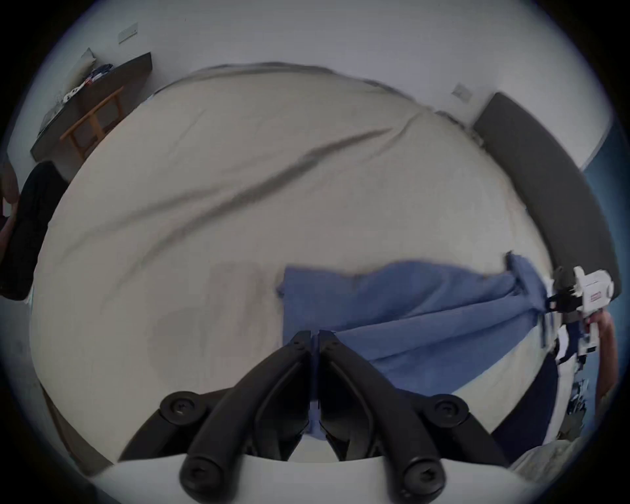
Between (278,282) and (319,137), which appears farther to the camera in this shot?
(319,137)

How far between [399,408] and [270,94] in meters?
0.66

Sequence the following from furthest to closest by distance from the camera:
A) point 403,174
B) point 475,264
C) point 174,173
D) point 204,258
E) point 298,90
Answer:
point 298,90, point 403,174, point 475,264, point 174,173, point 204,258

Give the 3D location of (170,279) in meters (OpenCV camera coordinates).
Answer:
(-0.161, 0.030, 0.165)

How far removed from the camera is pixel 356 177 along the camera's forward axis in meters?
0.29

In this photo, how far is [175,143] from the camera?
10.21 inches

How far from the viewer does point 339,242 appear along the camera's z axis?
22.6 cm

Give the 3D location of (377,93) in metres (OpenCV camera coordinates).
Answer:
(0.294, -0.756, 0.635)

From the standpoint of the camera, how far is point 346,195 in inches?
10.35

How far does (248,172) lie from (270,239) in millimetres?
120

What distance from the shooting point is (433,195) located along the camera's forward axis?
1.049 ft

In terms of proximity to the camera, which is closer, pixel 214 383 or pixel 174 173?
pixel 214 383

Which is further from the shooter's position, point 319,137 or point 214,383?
point 319,137

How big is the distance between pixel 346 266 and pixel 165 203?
26.1 cm

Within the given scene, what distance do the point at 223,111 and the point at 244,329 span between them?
47.8 cm

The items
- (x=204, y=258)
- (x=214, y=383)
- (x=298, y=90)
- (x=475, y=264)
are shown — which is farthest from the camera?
(x=298, y=90)

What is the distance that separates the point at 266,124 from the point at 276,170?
158 mm

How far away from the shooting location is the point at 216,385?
134 mm

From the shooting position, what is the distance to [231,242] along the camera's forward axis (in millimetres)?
198

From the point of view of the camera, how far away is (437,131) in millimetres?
566

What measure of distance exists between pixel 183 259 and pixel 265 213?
11.4 centimetres

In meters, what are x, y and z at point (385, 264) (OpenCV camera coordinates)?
(0.089, 0.015, 0.224)

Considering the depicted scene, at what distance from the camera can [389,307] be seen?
18.8cm
